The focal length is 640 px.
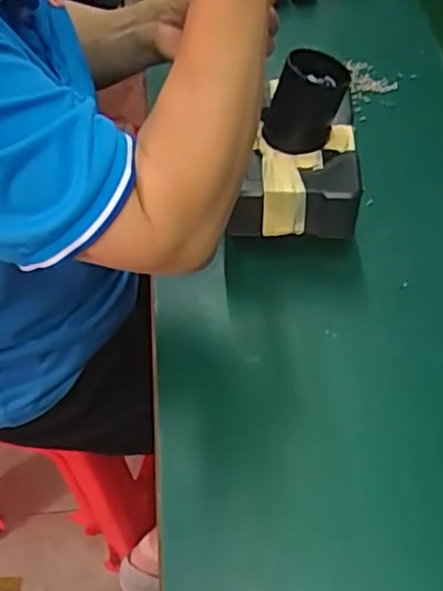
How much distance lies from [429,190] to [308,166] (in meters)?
0.162

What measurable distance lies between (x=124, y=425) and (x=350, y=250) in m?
0.321

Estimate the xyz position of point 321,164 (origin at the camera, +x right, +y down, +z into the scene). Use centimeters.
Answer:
(8.5, -10.7, 56.4)

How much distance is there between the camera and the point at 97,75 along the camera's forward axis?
0.682 metres

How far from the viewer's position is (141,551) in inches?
41.14

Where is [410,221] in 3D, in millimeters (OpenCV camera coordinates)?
(179, -65, 623)

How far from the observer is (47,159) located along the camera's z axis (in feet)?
1.310

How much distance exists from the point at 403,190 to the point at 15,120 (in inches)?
15.78

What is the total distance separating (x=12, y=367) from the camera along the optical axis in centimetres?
64.2

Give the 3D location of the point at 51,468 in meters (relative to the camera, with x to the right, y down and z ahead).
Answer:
(-0.342, 0.352, 1.236)

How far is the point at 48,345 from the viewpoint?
0.646 m

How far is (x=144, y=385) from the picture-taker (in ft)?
2.213

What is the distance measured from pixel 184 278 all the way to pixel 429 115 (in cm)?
34.8

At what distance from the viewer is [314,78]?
1.801 ft

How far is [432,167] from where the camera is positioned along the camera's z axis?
0.674 metres

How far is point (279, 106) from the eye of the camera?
22.46 inches
